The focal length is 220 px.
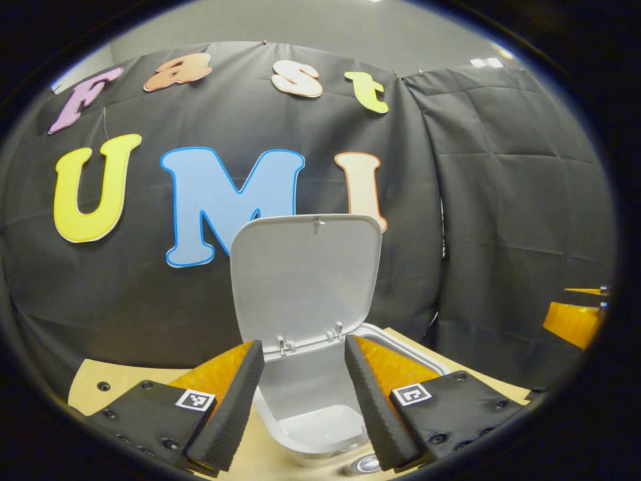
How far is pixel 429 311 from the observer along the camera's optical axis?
23.56 inches

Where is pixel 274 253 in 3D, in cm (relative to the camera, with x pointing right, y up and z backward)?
(-5.5, -1.8, -25.1)

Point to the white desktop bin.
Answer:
(309, 407)

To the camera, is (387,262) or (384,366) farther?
(387,262)

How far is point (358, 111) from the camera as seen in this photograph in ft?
1.525

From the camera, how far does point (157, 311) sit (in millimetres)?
311

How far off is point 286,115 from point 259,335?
1.589 ft

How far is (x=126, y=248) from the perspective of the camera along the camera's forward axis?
276mm

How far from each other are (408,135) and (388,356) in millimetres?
609

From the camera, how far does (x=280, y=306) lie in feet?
0.890

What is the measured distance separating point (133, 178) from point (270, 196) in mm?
281

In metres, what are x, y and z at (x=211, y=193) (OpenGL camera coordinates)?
(-0.193, 0.098, -0.340)

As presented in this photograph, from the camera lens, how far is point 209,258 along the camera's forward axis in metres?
0.353

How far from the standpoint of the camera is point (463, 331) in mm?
540

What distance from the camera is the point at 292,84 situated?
0.388 m

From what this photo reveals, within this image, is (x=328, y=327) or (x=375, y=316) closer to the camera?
(x=328, y=327)

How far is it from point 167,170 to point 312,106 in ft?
1.193
